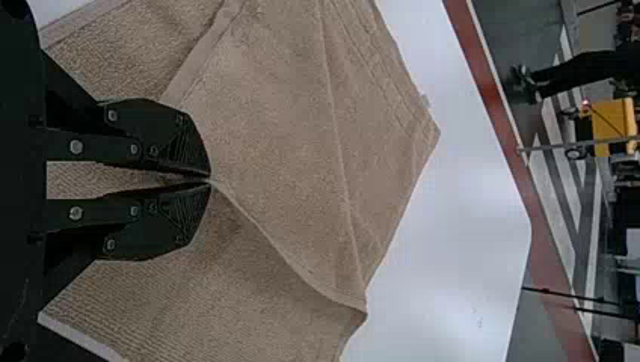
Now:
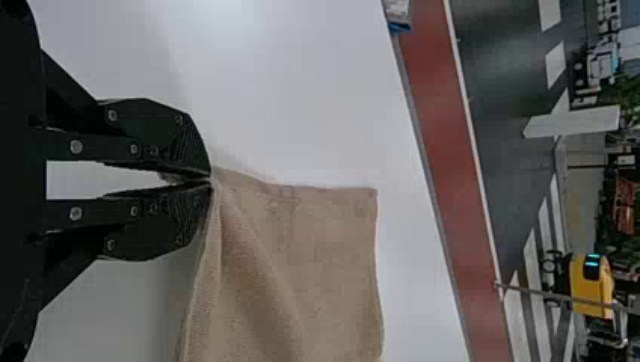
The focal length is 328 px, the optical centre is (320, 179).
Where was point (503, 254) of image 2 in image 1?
[522, 123]
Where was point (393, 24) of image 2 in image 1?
out of view
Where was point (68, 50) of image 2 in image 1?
out of view
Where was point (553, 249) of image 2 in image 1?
[571, 106]
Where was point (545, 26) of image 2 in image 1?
out of view
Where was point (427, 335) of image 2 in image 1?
[467, 143]
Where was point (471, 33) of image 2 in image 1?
out of view
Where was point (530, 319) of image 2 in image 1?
[557, 176]
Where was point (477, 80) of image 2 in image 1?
out of view
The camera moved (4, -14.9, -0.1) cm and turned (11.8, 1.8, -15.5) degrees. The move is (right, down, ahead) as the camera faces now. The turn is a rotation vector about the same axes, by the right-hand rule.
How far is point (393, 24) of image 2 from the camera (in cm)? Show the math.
Match in image 1: out of view, so can't triangulate
Depth by eye ≈ 188.3 cm
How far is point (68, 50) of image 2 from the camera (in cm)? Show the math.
Match in image 1: out of view, so can't triangulate
Depth by eye ≈ 21.5 cm
